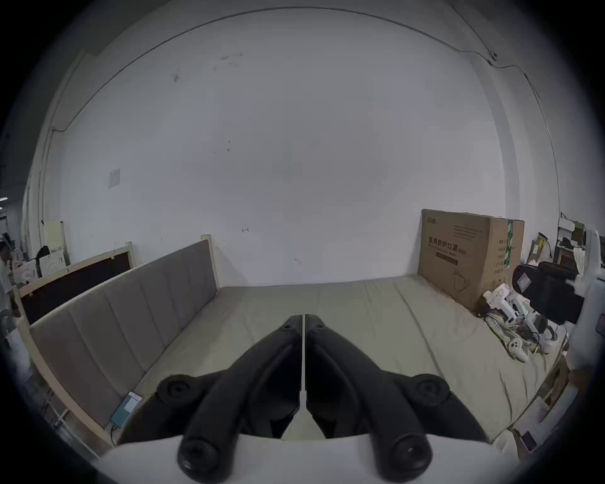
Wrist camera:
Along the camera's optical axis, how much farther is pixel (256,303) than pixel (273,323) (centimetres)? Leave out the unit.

18.6

